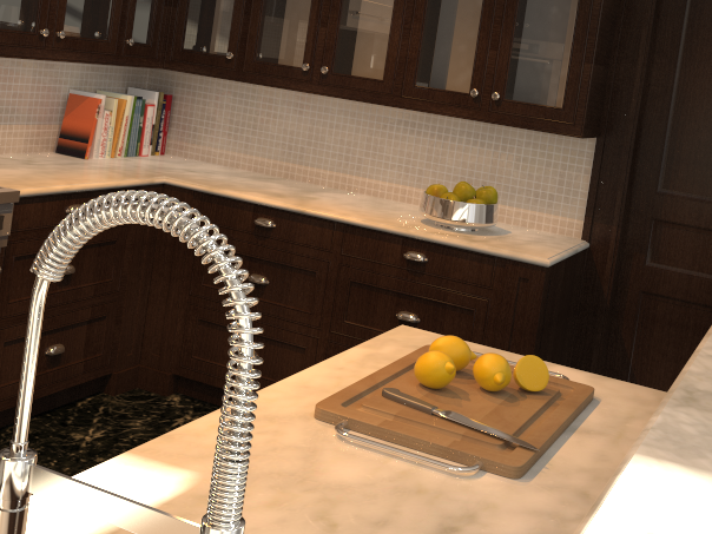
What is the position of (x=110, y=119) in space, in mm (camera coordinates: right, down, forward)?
(-1106, -661, 4685)

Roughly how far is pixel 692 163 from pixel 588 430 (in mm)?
2451

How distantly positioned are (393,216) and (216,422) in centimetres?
249

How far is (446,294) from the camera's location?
3955 millimetres

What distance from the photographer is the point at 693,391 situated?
5.54 feet

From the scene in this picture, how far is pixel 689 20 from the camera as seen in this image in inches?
161

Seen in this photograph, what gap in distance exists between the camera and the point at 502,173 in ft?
14.5

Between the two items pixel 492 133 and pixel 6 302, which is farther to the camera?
pixel 492 133

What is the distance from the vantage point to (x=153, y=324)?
455 centimetres

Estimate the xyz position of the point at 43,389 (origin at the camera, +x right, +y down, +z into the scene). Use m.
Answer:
(-1.17, 0.45, 4.08)

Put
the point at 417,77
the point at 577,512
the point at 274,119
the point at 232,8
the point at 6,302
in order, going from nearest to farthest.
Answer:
1. the point at 577,512
2. the point at 6,302
3. the point at 417,77
4. the point at 232,8
5. the point at 274,119

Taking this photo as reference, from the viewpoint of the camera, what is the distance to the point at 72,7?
13.6 feet

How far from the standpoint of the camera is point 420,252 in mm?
3978

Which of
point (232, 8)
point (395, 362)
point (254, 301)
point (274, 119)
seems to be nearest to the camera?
point (254, 301)

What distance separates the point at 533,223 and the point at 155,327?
5.45 feet

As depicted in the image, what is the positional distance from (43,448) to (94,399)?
21.3 inches

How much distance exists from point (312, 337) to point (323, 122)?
1.08 meters

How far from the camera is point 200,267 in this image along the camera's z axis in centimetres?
442

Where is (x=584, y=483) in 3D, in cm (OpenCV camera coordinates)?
(37, 35, 176)

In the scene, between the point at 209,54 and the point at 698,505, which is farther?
the point at 209,54

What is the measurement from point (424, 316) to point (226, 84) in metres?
1.67

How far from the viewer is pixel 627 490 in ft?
4.12

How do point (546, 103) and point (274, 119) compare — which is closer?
point (546, 103)
